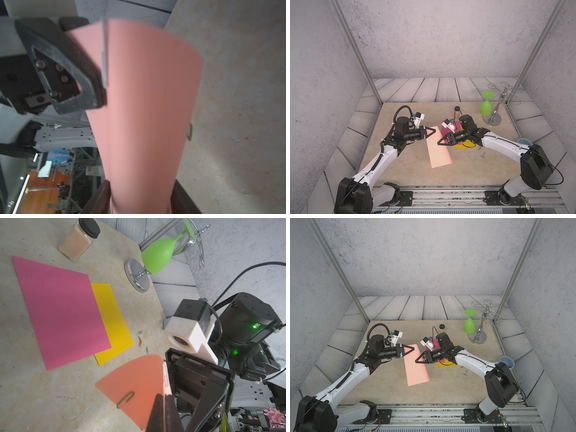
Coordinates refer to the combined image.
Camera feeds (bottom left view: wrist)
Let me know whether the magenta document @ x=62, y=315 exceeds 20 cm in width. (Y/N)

N.

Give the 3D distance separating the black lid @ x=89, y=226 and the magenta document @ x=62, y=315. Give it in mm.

Straight line: 193 mm.

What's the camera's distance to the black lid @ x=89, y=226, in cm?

That's 28.1 cm.

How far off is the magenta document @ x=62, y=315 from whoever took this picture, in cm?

About 27.2 cm from the camera.

